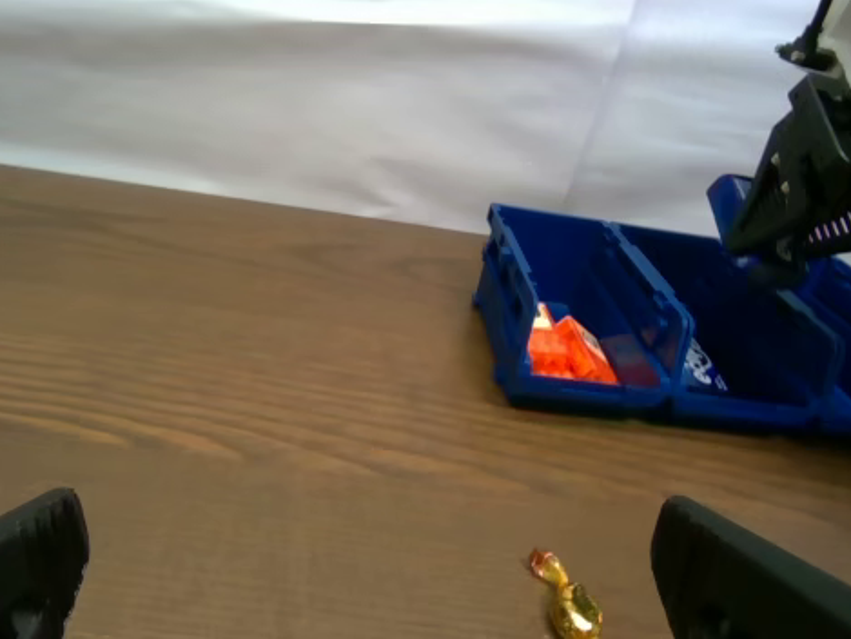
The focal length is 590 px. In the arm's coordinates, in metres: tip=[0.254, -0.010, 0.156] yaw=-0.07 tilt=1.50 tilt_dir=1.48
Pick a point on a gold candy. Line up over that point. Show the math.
Gold candy: pixel (577, 610)
Where the gripper would land: below the picture
Offset right in the picture: about 0.118 m
Offset up in the picture: about 0.096 m
Picture right, in the arm's axes = (cos(yaw), sin(yaw)) = (cos(-0.07), sin(-0.07)) = (0.998, -0.070)
Picture up, in the arm's axes = (-sin(yaw), cos(yaw)) = (0.070, 0.998)
Move = offset right * picture right + offset up * picture up = 0.118 * (0.998, -0.070) + 0.096 * (0.070, 0.998) = (0.124, 0.088) m
Target = tip + move = (0.254, -0.010) + (0.124, 0.088) = (0.378, 0.078) m
Distance to move = sqrt(0.124^2 + 0.088^2) = 0.152 m
Lined up already (within 0.02 m)? 0.152 >= 0.02, so no
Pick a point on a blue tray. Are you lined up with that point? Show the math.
Blue tray: pixel (819, 360)
Where the gripper would land: below the picture
Offset right in the picture: about 0.294 m
Offset up in the picture: about 0.252 m
Picture right, in the arm's axes = (cos(yaw), sin(yaw)) = (cos(-0.07), sin(-0.07)) = (0.998, -0.070)
Picture up, in the arm's axes = (-sin(yaw), cos(yaw)) = (0.070, 0.998)
Move = offset right * picture right + offset up * picture up = 0.294 * (0.998, -0.070) + 0.252 * (0.070, 0.998) = (0.311, 0.231) m
Target = tip + move = (0.254, -0.010) + (0.311, 0.231) = (0.565, 0.221) m
Distance to move = sqrt(0.311^2 + 0.231^2) = 0.387 m
Lined up (within 0.02 m)? 0.387 >= 0.02, so no
